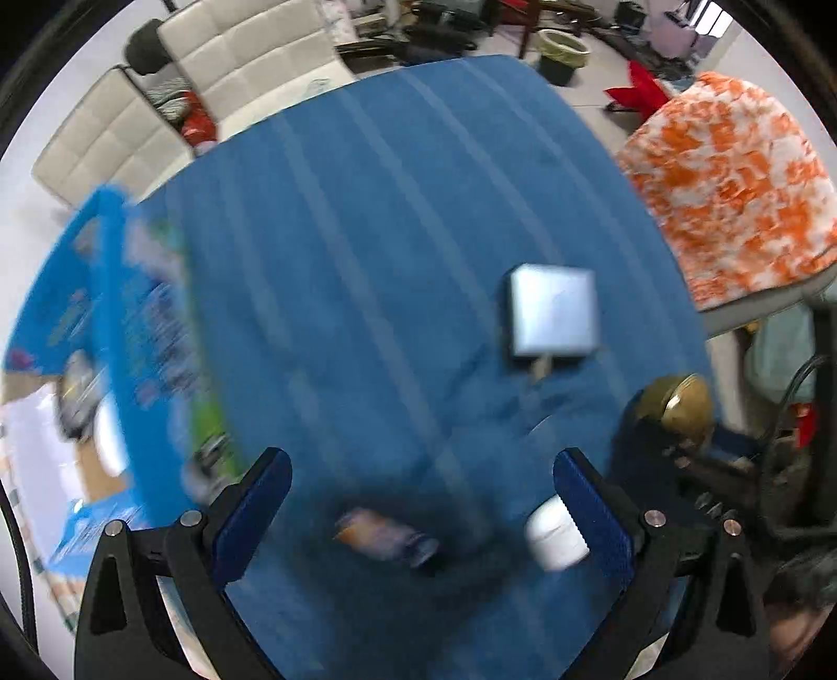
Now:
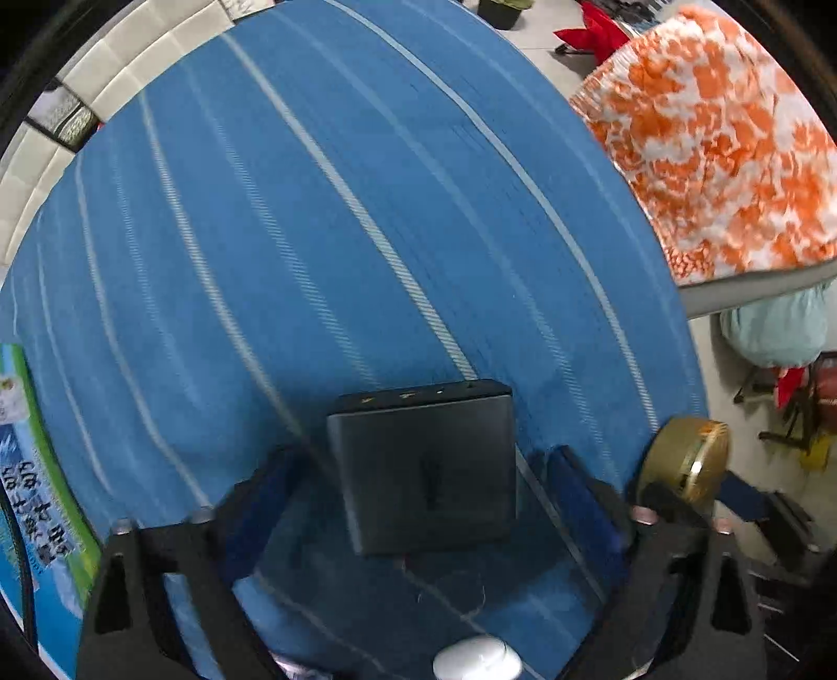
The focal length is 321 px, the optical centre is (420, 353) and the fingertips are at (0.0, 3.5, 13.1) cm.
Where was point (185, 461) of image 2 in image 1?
[383, 311]
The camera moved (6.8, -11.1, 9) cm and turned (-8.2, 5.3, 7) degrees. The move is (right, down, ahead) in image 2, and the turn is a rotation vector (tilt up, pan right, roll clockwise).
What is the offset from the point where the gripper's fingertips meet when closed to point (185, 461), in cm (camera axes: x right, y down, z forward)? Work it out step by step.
Same point in image 1: (383, 311)
Lens distortion: too large to triangulate
Depth ≈ 12.6 cm
Right of the camera ≈ -12.1 cm
Down from the camera ≈ 5.6 cm
Offset = (right, down, depth) - fingertips = (-12.1, 5.6, 12.6) - (0.0, 3.5, 13.1) = (-12.1, 2.1, -0.5) cm
Between the fingers? no
